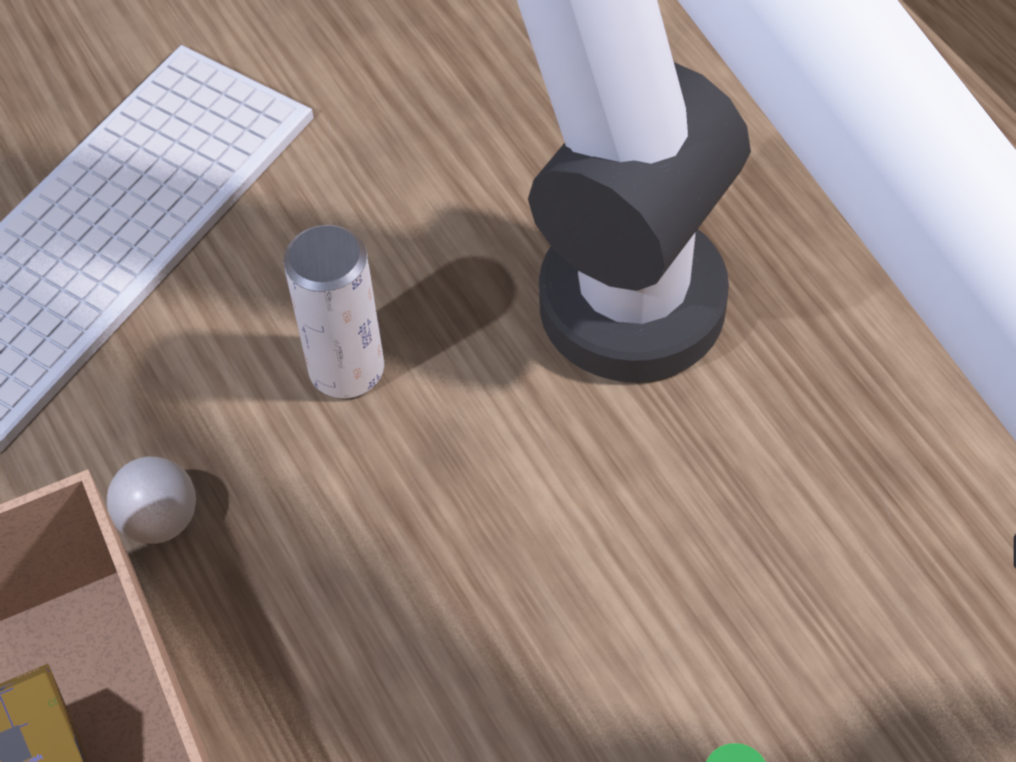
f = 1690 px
Q: How much farther from the camera is the keyboard at x=126, y=218 than the ball at x=151, y=499? Tell me briefly.
A: 17.5cm farther.
Q: closer to camera: the spot at pixel x=94, y=665 or the spot at pixel x=319, y=208? Tell me briefly.
A: The spot at pixel x=94, y=665 is closest.
Q: what depth is the can at x=334, y=310 at
Tell me briefly.
A: Looks like 108.2cm.
Q: Camera-to-spot at pixel x=234, y=339 range? Tell me briefly.
A: Maybe 120.3cm.
Q: distance from camera to the spot at pixel x=76, y=534? Tell me briefly.
A: It's roughly 104.6cm from the lens.
